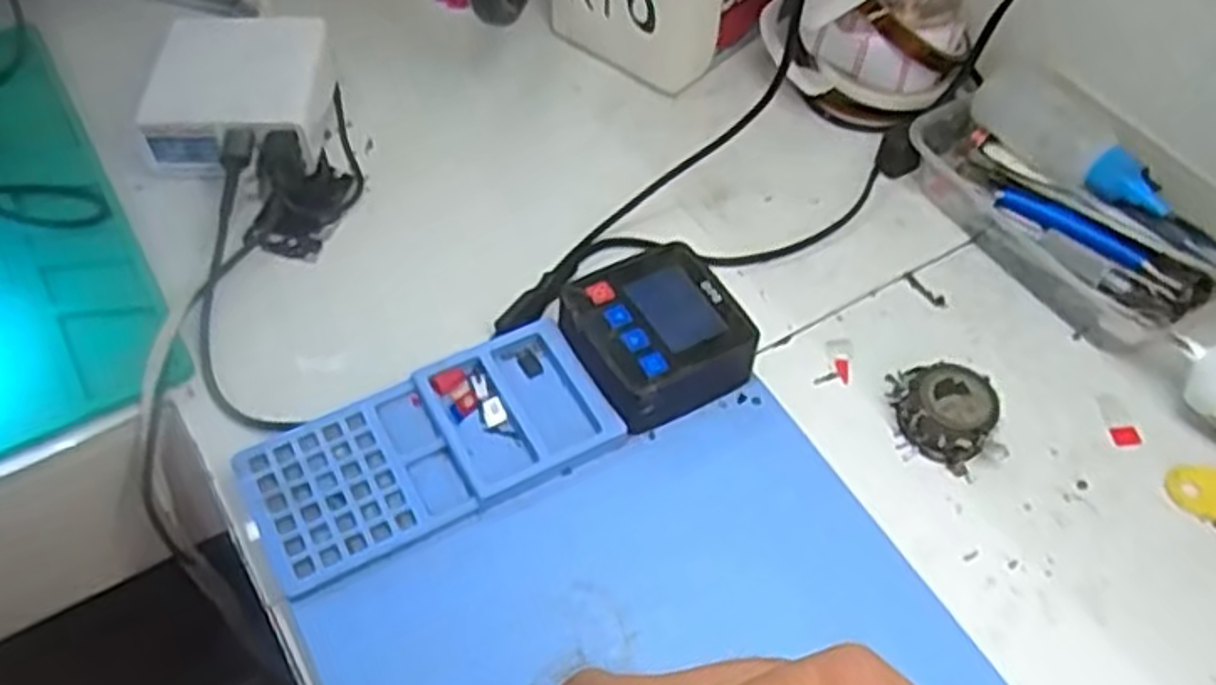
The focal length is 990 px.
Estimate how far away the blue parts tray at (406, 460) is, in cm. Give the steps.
Endpoints: (257, 529), (588, 375)
Physical size ≈ 15.4 cm
Size in the image = √((588 − 257)² + (529 − 375)²) = 365 px
Distance from the camera = focal length × physical size ÷ size in the image = 990 × 15.4 ÷ 365 = 41.8 cm
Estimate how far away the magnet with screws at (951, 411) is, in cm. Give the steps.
Endpoints: (889, 403), (1000, 403)
Physical size ≈ 4.9 cm
Size in the image = 1000 − 889 = 111 px
Distance from the camera = focal length × physical size ÷ size in the image = 990 × 4.9 ÷ 111 = 43.7 cm
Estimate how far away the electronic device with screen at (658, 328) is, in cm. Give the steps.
Endpoints: (614, 263), (705, 405)
Physical size ≈ 7.6 cm
Size in the image = √((705 − 614)² + (405 − 263)²) = 169 px
Distance from the camera = focal length × physical size ÷ size in the image = 990 × 7.6 ÷ 169 = 44.5 cm
